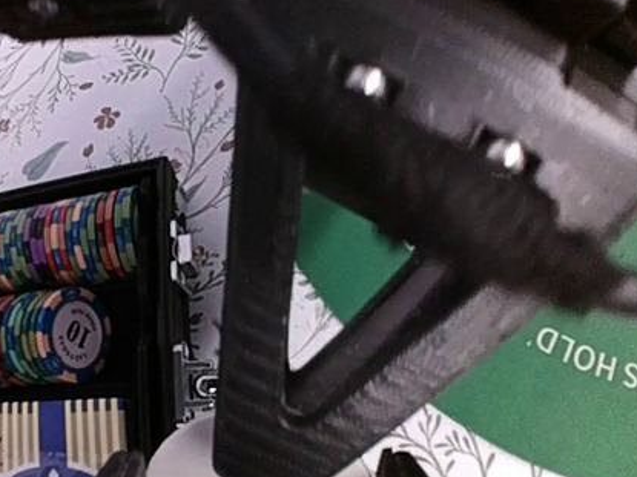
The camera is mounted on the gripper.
- Camera distance of the surface at column 455, row 68 in metres? Digits only.
= 0.063
- From where the camera stands, is the surface at column 218, row 74 or the surface at column 312, row 296 closer?
= surface at column 312, row 296
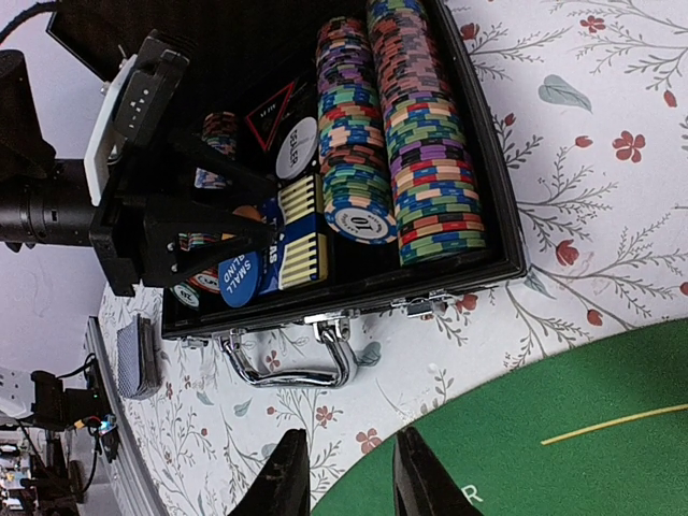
- Camera distance of the surface at column 255, row 339 in metres? Digits only.
= 0.261
- From where the camera stands, is the surface at column 213, row 194 or the surface at column 129, row 83 closer?
= surface at column 129, row 83
